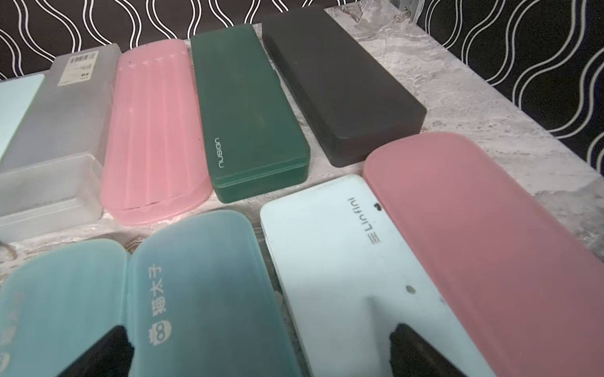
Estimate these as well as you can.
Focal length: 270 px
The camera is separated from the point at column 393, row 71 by 280 mm.
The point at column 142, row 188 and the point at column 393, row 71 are 251 mm apart.
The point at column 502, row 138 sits 224 mm from the camera.
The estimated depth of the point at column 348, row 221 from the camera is 144 mm.
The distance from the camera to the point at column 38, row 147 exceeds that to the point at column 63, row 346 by 72 mm.
